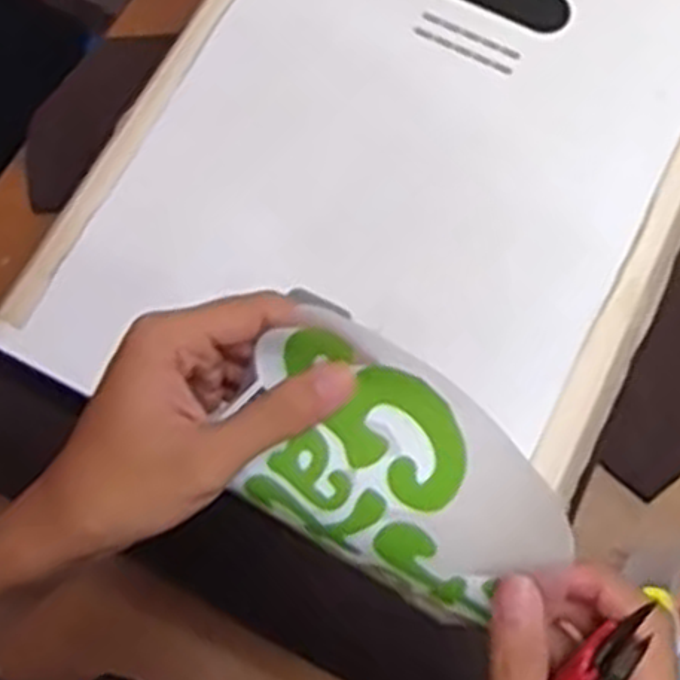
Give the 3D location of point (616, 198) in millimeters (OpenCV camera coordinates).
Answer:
(200, -102, 745)

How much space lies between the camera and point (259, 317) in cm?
38.4

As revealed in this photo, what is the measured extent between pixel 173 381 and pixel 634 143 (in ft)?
1.619

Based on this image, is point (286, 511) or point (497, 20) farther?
point (497, 20)

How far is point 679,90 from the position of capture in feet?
2.518

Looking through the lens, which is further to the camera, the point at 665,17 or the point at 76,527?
the point at 665,17

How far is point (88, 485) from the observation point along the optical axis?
0.383m

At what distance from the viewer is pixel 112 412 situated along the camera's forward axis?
382 mm

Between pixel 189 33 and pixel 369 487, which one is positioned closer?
pixel 369 487

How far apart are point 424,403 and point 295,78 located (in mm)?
448

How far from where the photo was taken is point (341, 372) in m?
0.383

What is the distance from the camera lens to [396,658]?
31.42 inches

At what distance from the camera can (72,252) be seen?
2.411 feet

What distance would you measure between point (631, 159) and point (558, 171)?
5.4 centimetres

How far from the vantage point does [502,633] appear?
0.373 meters

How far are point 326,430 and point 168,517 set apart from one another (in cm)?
6.4

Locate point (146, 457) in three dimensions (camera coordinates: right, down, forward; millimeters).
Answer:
(-69, 41, 376)

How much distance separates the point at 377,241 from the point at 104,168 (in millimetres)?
206

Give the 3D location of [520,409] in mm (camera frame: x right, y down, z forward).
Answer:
(122, 47, 716)

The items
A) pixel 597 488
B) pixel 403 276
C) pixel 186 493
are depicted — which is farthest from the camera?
pixel 597 488

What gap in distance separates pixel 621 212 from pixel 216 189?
29.2 cm

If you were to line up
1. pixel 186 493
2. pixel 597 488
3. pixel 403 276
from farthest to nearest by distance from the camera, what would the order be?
pixel 597 488 > pixel 403 276 > pixel 186 493

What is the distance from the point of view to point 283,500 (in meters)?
0.402
